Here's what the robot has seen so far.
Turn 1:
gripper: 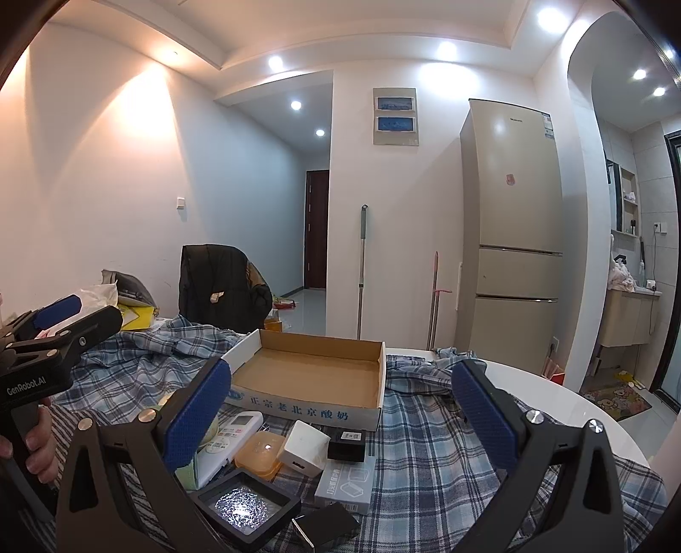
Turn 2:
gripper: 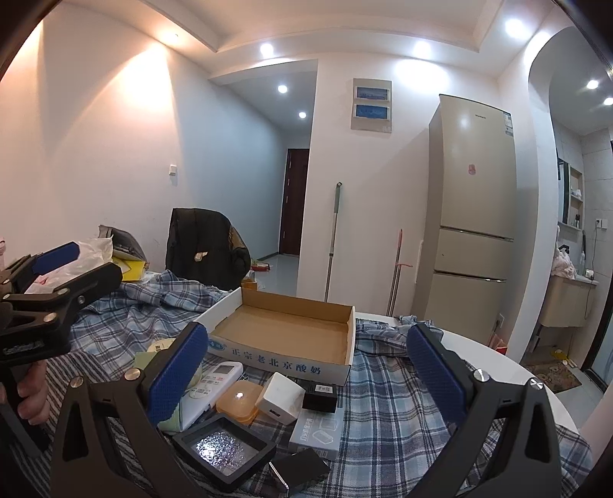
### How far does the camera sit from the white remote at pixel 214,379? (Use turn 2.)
23.9 centimeters

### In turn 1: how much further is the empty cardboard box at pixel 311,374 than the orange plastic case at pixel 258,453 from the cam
19.5 centimeters

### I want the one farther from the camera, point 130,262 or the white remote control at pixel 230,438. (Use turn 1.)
point 130,262

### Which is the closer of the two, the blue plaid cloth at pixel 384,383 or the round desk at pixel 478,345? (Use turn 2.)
the blue plaid cloth

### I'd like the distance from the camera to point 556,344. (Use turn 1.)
121.3 centimeters

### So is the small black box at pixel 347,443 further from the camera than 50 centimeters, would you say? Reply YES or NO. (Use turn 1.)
NO

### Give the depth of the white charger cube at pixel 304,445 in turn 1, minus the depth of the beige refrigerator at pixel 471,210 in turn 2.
-83.4 centimeters

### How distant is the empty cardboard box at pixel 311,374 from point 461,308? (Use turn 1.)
140.5 centimeters

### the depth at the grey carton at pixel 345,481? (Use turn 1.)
18.2 centimeters

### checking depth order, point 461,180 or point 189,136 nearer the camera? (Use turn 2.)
point 461,180

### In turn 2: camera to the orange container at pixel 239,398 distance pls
21.6 centimeters

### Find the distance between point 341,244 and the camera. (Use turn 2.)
178.1 centimeters

